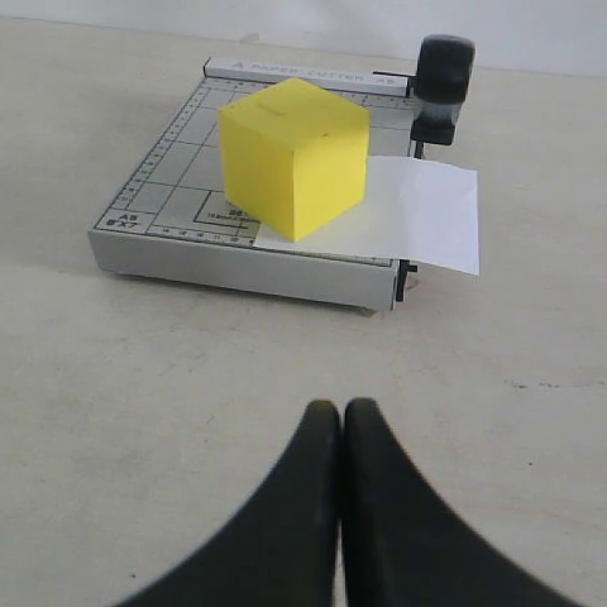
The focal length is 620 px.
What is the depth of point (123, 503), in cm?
27.8
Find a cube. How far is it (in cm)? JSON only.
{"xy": [294, 139], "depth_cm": 32.2}
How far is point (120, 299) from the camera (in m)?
0.371
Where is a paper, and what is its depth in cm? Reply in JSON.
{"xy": [417, 209], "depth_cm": 38.2}
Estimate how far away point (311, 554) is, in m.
0.069
